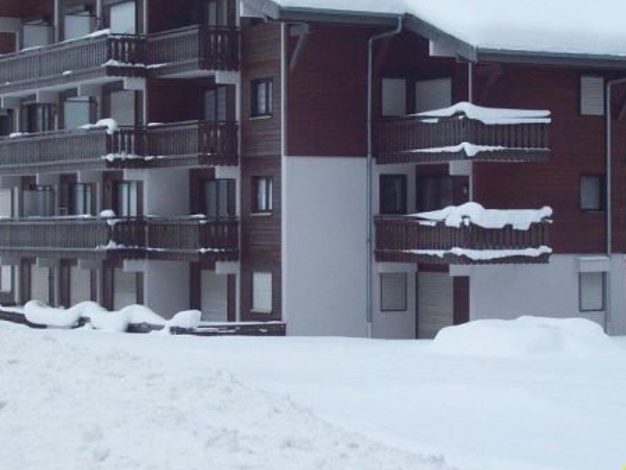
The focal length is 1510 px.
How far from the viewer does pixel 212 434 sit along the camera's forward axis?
16975mm

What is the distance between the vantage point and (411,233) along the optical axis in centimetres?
3858

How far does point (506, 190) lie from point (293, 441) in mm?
23494

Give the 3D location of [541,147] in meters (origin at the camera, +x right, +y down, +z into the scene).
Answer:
(5.80, -2.23, 38.16)

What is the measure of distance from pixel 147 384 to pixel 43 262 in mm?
29134

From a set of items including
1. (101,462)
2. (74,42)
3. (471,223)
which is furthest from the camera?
(74,42)

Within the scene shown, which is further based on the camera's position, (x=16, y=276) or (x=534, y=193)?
(x=16, y=276)

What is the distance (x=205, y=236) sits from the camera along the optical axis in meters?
40.3

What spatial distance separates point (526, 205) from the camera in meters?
39.4

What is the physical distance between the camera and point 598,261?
40.6 meters

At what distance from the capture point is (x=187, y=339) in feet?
119

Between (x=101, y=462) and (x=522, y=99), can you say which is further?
(x=522, y=99)

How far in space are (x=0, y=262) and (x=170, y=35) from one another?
14888mm

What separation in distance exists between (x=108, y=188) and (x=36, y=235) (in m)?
3.33

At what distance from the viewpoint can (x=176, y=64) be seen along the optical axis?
41.2 metres

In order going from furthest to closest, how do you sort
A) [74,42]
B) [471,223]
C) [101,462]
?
[74,42] > [471,223] > [101,462]

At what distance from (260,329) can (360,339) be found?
285 centimetres

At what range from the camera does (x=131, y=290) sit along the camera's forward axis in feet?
146

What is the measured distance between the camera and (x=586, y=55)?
3822 cm

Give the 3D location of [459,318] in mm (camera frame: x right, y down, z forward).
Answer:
(3769, 2154, 38859)

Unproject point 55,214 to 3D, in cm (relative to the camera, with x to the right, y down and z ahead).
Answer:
(-838, -68, 4933)

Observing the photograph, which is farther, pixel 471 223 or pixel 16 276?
pixel 16 276

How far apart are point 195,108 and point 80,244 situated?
5215 mm
